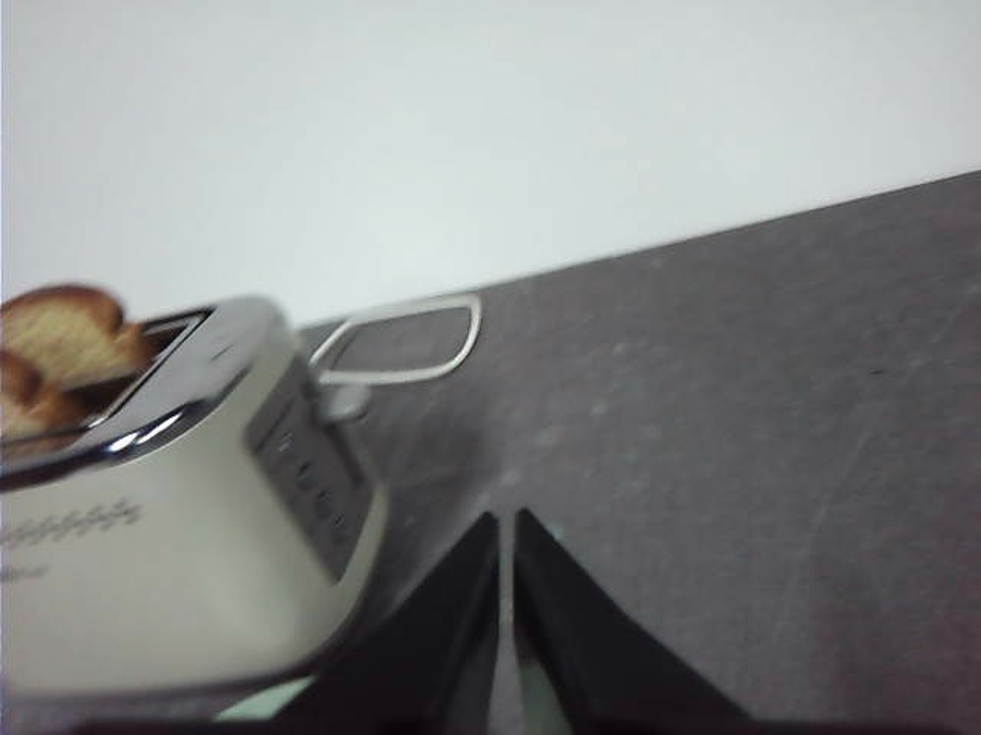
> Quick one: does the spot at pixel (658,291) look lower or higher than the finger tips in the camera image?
higher
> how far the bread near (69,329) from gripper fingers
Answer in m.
approximately 0.352 m
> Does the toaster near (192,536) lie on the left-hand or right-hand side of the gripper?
left
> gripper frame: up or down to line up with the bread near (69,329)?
down
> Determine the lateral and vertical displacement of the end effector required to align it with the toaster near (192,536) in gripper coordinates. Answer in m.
left 0.144 m / down 0.118 m
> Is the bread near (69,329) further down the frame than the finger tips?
no
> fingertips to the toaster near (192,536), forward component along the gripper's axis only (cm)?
approximately 16.7 cm
